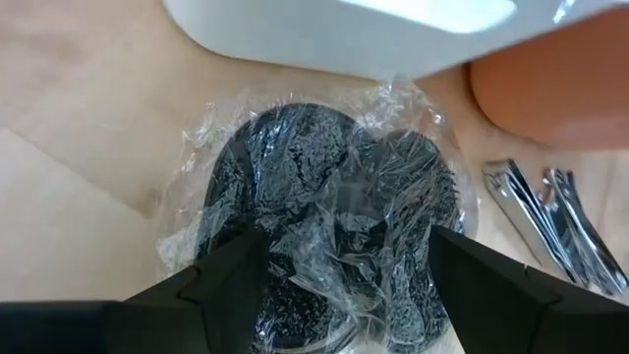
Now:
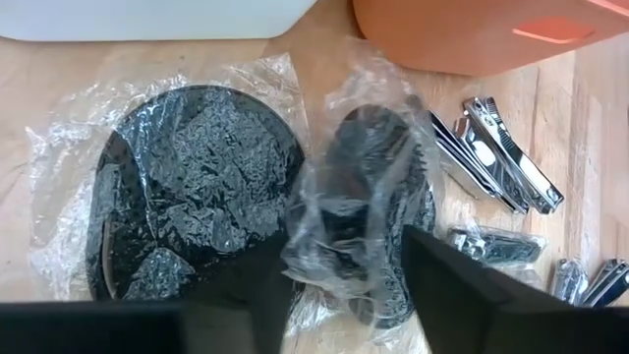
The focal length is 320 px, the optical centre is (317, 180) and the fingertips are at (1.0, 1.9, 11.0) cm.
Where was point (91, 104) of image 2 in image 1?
[235, 106]
